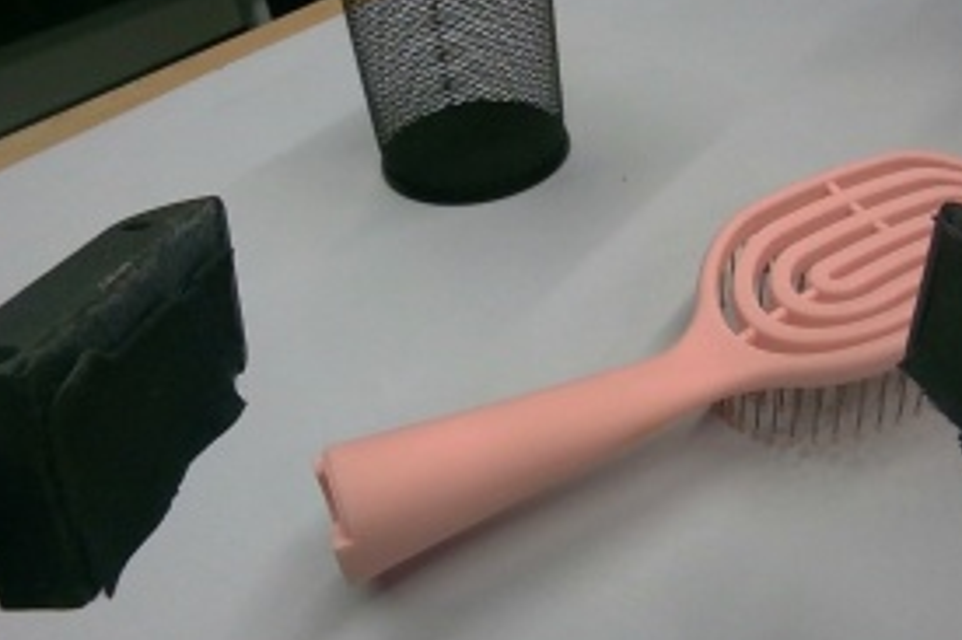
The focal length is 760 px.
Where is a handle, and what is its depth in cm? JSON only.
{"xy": [418, 480], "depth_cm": 16.1}
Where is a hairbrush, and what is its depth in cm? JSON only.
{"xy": [809, 274], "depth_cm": 20.1}
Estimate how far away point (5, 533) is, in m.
0.066
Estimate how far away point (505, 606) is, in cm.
17.2
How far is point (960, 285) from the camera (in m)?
0.086
